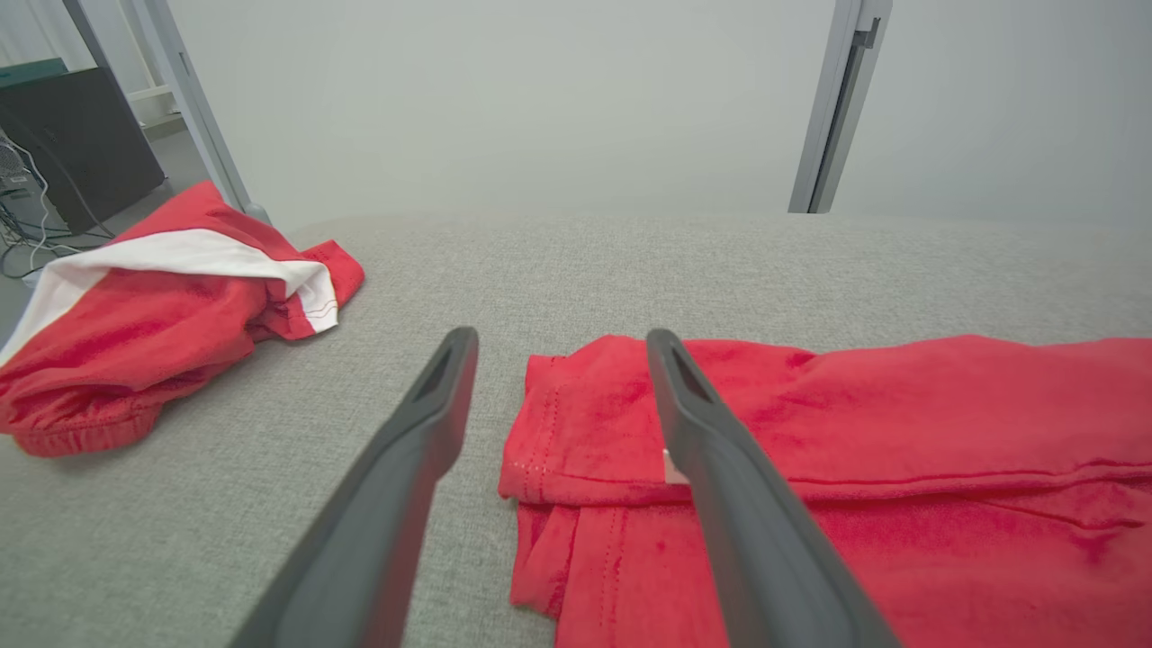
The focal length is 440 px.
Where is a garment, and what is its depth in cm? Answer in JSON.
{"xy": [154, 307], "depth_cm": 23.6}
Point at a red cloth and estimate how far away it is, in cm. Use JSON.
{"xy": [958, 446], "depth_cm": 15.3}
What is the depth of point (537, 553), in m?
0.15
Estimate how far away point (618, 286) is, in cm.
29.7
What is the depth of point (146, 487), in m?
0.20
